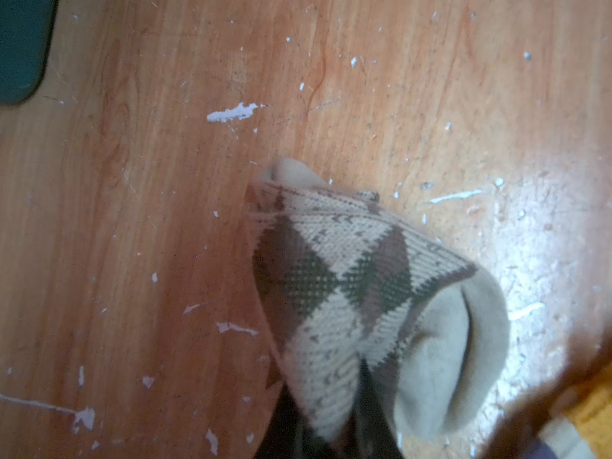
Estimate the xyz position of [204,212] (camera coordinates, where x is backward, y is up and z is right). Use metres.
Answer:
(-0.139, 0.008, -0.053)

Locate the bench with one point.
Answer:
(109, 199)

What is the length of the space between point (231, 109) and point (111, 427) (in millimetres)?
170

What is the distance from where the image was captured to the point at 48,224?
6.52 inches

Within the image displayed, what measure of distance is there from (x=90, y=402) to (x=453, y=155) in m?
0.221

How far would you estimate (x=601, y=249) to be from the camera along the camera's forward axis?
0.306 feet

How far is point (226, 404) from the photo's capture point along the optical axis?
0.131 metres

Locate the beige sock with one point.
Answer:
(347,278)

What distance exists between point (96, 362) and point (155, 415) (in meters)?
0.044

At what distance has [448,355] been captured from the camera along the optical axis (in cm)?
10.0

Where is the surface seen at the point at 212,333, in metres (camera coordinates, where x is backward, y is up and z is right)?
(-0.134, -0.048, -0.046)

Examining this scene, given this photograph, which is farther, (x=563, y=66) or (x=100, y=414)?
(x=100, y=414)

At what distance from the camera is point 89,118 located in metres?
0.161

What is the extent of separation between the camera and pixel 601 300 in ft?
0.304

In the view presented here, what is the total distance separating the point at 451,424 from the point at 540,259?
7.2 cm

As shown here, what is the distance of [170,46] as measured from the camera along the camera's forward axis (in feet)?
0.487

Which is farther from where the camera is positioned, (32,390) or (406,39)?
(32,390)

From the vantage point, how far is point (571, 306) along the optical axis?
9.5cm

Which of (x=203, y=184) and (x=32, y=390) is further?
(x=32, y=390)
